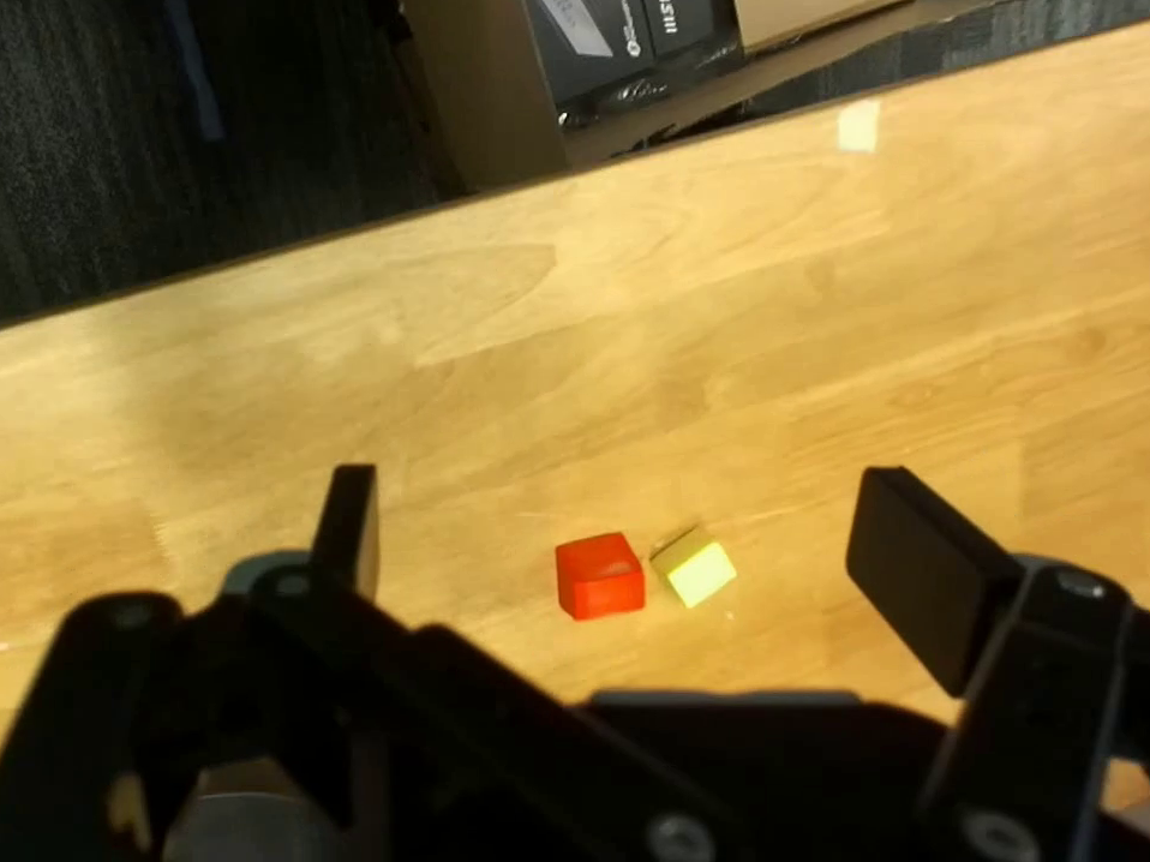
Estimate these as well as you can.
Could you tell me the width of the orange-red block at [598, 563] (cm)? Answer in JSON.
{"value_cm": 4.7}
